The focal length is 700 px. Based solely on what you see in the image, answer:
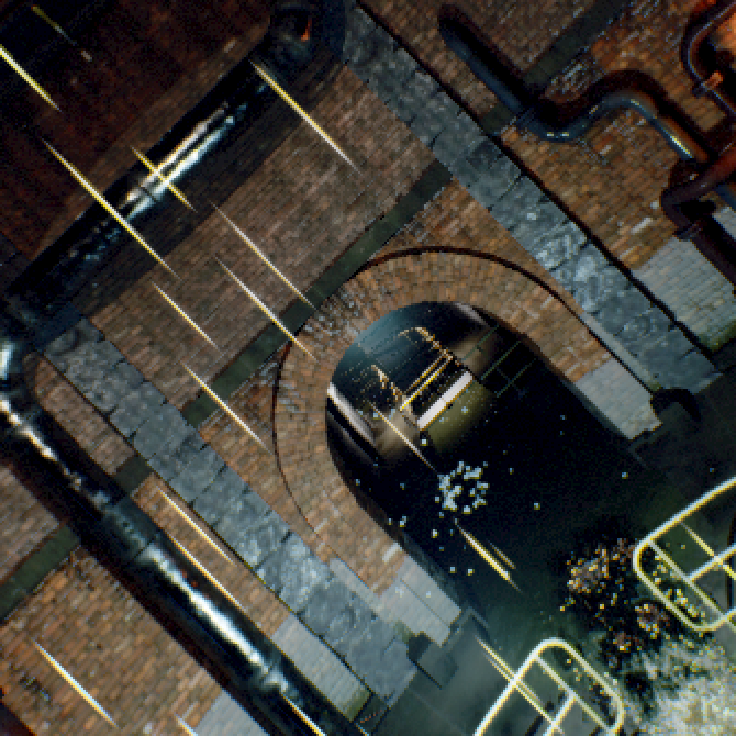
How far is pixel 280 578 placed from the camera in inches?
368

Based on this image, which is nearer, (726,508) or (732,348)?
(726,508)

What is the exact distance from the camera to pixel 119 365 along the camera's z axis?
9.09 metres

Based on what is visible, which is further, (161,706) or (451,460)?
(451,460)

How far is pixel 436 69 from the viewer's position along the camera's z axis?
8.59 meters

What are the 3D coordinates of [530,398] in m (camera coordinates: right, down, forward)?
(3.15, 0.49, 13.92)

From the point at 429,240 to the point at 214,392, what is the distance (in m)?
3.53

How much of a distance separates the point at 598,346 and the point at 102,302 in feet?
21.7

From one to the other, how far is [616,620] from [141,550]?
5444 mm

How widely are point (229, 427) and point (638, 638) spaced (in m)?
5.38

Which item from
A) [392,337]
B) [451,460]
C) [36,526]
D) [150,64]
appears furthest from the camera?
[392,337]

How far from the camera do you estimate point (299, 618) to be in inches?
376

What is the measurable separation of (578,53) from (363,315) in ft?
14.2

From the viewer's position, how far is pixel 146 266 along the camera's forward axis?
9.42 meters

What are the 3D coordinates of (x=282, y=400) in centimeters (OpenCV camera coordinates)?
(-115, 37, 958)

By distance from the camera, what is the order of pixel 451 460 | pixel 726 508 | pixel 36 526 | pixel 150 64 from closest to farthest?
pixel 726 508 < pixel 36 526 < pixel 150 64 < pixel 451 460

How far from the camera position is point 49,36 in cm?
886

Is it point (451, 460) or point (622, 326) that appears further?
point (451, 460)

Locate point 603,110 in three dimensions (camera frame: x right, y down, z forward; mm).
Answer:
(2738, -3016, 7842)

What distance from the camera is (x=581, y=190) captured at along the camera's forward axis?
8769 millimetres

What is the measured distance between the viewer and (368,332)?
27.6 metres

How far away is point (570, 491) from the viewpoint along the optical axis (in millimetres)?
11617

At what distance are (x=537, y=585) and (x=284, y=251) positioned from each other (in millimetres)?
5806
